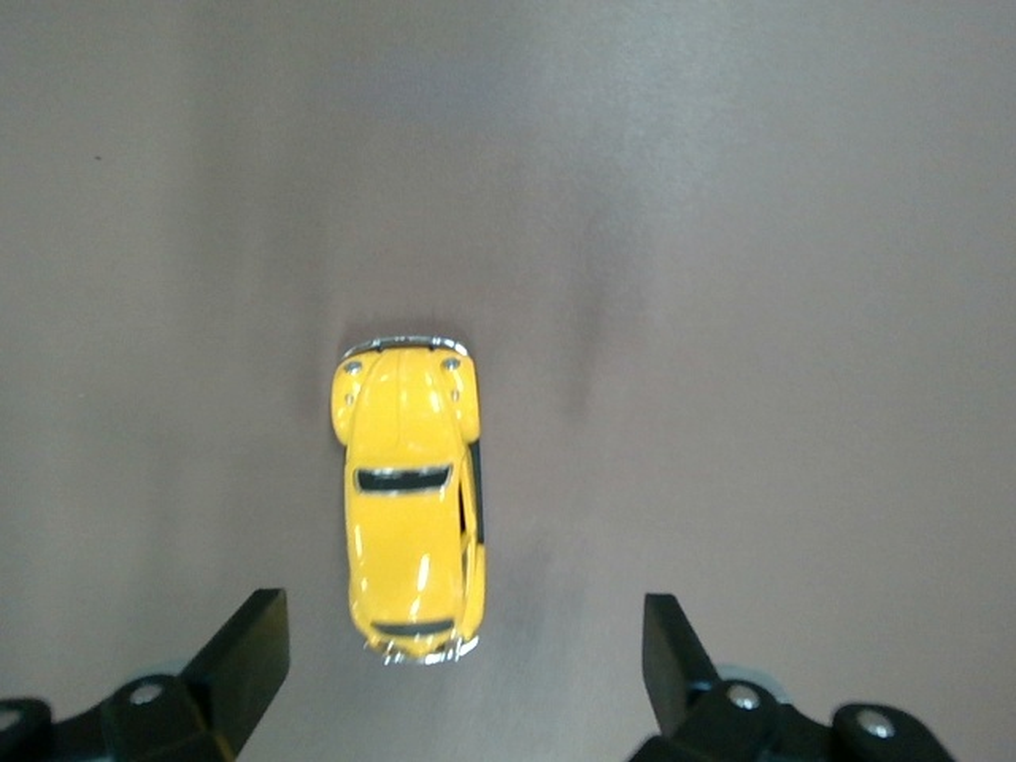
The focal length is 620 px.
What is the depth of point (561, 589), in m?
0.224
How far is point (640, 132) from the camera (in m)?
0.202
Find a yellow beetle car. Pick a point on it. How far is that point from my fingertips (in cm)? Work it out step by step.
Where the fingertips would meet: pixel (471, 607), depth ≈ 16.4 cm
Yellow beetle car: pixel (404, 389), depth ≈ 18.5 cm
Forward = object depth - fingertip depth = 18.5 - 16.4 = 2.1 cm
Right of the fingertips ≈ -2.2 cm
Down from the fingertips ≈ -5.8 cm
Straight-line distance = √(forward² + right² + down²) = √(2.1² + (-2.2)² + (-5.8)²) = 6.5 cm
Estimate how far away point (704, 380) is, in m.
0.215
